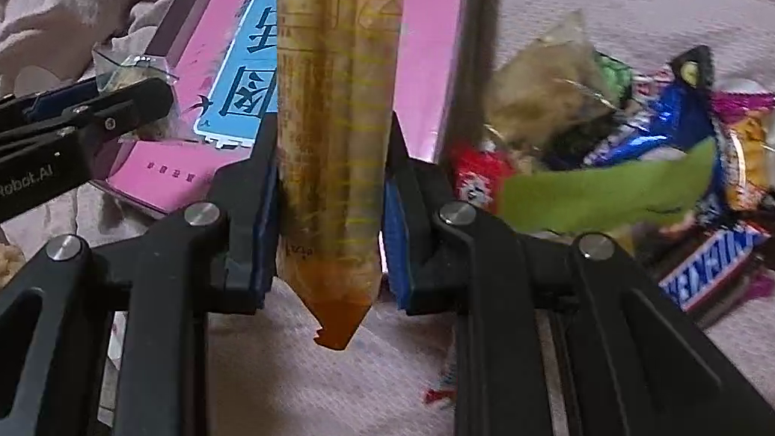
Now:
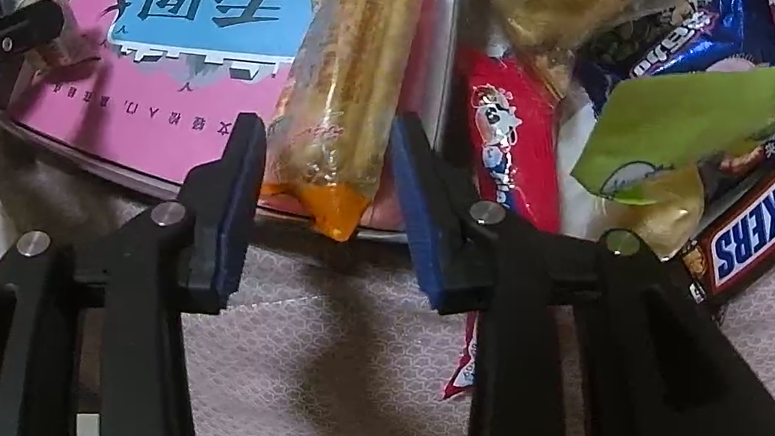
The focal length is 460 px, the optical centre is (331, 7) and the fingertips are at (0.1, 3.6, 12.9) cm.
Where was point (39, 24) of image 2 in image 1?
[141, 105]
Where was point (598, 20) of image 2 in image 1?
[552, 126]
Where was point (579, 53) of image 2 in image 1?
[544, 148]
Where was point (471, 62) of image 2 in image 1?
[460, 154]
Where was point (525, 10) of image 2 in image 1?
[499, 117]
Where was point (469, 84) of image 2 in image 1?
[456, 170]
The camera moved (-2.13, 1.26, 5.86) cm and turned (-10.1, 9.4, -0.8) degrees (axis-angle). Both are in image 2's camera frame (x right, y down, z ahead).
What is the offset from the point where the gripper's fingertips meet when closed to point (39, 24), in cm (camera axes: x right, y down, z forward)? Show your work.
In image 1: (141, 105)
Lens distortion: too large to triangulate
Depth by eye ≈ 17.4 cm
Right of the camera ≈ -13.0 cm
Down from the camera ≈ 0.7 cm
Offset = (right, down, depth) − fingertips = (-13.0, 0.7, 17.4) − (0.1, 3.6, 12.9) = (-13.1, -2.9, 4.5) cm
Between the fingers? no
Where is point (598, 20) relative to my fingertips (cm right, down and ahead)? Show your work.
In image 1: (552, 126)
Lens distortion: large, but it mostly cancels out here
Without the rotation = (552, 126) rotated by (10.1, -9.4, 0.8) degrees = (459, 40)
Disparity in x = 459 − 598 = -139 px
Pixels from centre = 459 − 331 = 128 px
Depth = (focal length × move right − pixels from centre × move ahead) / disparity = (460 × (-2.13) − 128 × 5.86) / (-139) = (-979.8 − 750.08) / (-139) = -1729.88 / (-139) = 12.4 cm
Right of the camera ≈ 8.2 cm
Down from the camera ≈ 0.4 cm
Offset = (right, down, depth) − fingertips = (8.2, 0.4, 12.4) − (0.1, 3.6, 12.9) = (8.1, -3.2, -0.5) cm
Between the fingers? no
